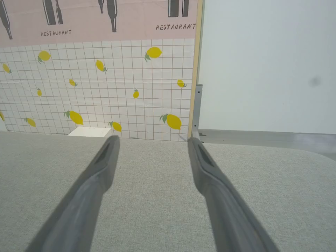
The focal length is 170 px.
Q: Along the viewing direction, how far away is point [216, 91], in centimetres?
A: 101.7
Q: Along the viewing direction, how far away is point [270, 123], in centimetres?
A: 108.2
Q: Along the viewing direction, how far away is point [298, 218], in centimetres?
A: 26.5
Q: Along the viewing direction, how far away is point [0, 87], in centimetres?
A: 93.6
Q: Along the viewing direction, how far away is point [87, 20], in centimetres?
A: 76.6
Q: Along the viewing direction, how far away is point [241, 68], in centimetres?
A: 95.6
